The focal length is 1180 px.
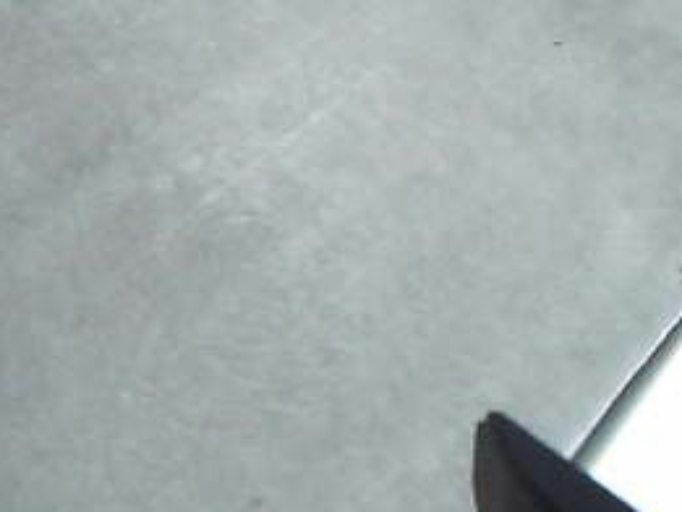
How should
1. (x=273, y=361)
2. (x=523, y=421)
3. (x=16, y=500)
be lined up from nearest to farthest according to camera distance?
(x=16, y=500), (x=273, y=361), (x=523, y=421)

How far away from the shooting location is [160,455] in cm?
35.5

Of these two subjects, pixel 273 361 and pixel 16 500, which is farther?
pixel 273 361

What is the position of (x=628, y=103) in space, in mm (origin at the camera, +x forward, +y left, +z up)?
(501, -118, 64)

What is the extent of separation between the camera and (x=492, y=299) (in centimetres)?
43.2

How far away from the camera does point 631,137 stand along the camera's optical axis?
0.495m

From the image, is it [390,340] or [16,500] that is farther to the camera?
[390,340]

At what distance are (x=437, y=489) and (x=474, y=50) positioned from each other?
178mm

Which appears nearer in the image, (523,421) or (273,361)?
(273,361)

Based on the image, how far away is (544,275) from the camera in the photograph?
44.7 cm

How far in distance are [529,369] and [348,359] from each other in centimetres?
7.0

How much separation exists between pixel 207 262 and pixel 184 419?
0.053 metres

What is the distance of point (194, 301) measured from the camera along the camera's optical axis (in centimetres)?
37.8

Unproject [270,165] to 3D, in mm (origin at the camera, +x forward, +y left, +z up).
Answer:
(411, 24, 31)

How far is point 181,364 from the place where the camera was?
36.8 centimetres

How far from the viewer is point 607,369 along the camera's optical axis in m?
0.443

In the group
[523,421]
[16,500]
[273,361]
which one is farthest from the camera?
[523,421]

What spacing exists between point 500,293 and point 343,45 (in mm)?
109

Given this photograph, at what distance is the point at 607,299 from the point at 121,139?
191mm

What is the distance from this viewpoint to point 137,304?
1.211 ft

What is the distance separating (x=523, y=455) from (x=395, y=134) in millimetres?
334

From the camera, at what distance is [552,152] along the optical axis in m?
0.472

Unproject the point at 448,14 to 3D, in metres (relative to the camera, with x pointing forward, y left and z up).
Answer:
(0.476, -0.043, 0.097)
